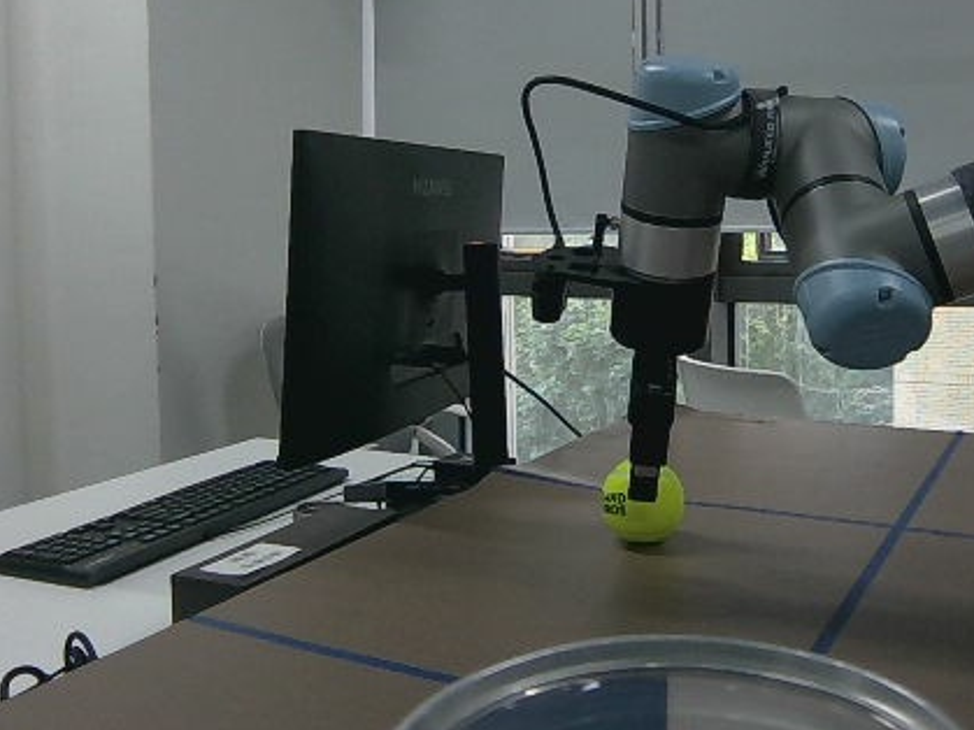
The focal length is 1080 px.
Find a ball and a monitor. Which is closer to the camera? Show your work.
Ball: at (645, 521), depth ≈ 85.9 cm
Monitor: at (396, 224), depth ≈ 115.9 cm
Depths: 85.9 < 115.9
Closer: ball
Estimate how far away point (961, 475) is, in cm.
106.5
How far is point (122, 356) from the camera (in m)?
2.30
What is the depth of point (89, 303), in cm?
232.4
